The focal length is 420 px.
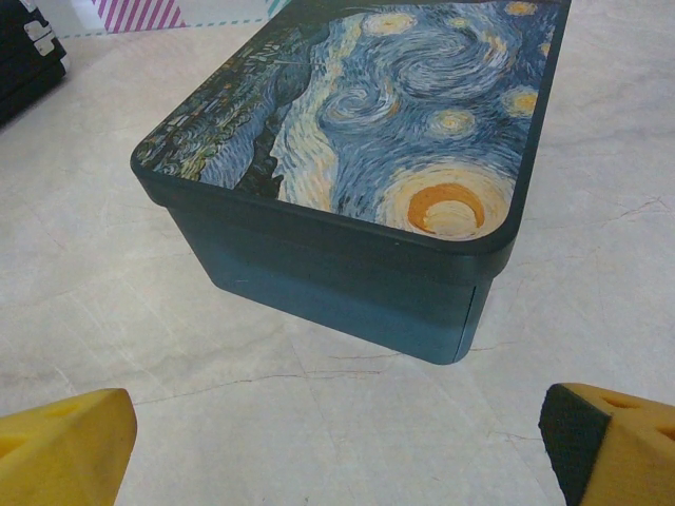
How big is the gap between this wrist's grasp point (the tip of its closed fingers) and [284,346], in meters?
0.09

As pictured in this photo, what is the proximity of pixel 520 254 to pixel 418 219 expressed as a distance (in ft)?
0.33

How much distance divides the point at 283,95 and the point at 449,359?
119mm

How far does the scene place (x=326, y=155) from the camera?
0.13 meters

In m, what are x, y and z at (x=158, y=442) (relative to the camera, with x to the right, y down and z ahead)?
(-0.066, 0.071, 0.156)

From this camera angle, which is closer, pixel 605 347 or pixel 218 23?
pixel 605 347

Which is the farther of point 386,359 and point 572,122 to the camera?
point 572,122

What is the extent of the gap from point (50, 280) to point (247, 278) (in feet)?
0.39

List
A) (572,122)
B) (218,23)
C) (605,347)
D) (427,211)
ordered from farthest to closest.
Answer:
1. (218,23)
2. (572,122)
3. (605,347)
4. (427,211)

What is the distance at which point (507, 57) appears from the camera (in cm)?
15.1

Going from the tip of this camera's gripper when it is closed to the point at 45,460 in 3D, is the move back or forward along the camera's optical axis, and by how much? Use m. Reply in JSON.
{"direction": "back", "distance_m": 0.026}

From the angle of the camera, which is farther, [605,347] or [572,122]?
[572,122]

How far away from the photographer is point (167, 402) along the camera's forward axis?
0.544 ft

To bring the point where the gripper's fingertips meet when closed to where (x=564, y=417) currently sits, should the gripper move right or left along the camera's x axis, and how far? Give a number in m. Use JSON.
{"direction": "right", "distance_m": 0.047}

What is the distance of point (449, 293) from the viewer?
0.404 ft

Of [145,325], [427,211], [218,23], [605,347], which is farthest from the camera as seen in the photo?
[218,23]

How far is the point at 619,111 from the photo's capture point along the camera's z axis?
244 mm

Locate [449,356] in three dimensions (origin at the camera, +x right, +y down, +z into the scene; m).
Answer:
(0.044, 0.039, 0.157)

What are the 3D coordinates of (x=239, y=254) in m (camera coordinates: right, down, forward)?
(-0.036, 0.000, 0.159)

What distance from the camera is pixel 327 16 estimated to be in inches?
7.55

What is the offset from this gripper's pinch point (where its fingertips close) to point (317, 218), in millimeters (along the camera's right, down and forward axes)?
(-6, -45, 24)

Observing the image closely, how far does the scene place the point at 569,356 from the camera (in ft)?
0.52

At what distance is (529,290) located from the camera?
0.18m

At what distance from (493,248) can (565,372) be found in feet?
0.28

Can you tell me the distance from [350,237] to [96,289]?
0.504 ft

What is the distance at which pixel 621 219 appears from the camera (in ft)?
0.64

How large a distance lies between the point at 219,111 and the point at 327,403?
0.12m
